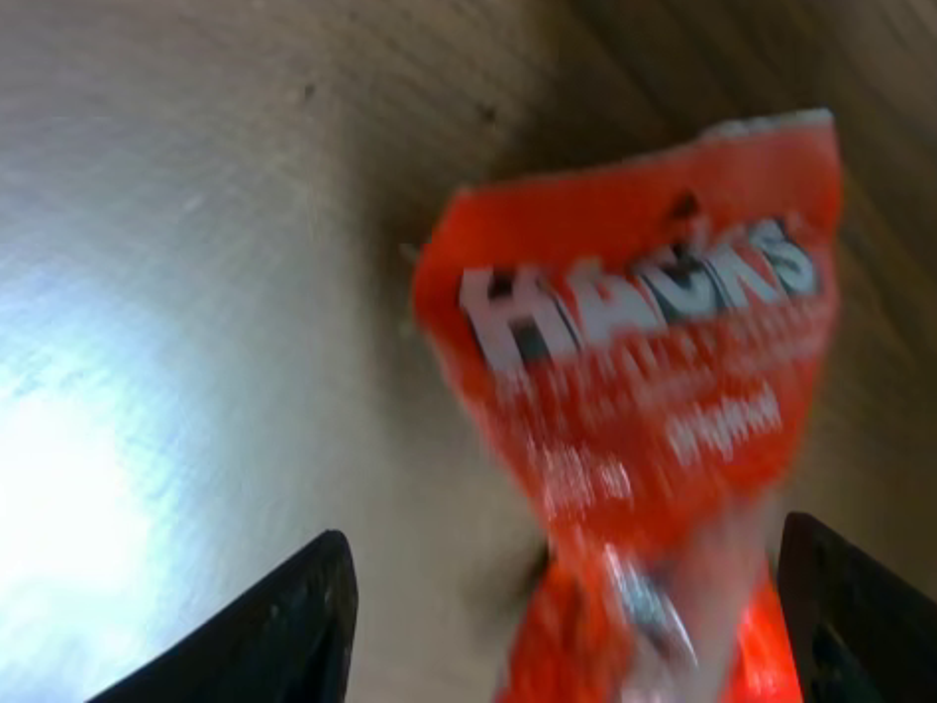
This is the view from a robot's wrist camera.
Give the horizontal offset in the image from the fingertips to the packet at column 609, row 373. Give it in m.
0.010m right

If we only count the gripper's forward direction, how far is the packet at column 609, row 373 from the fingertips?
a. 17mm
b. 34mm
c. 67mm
b.

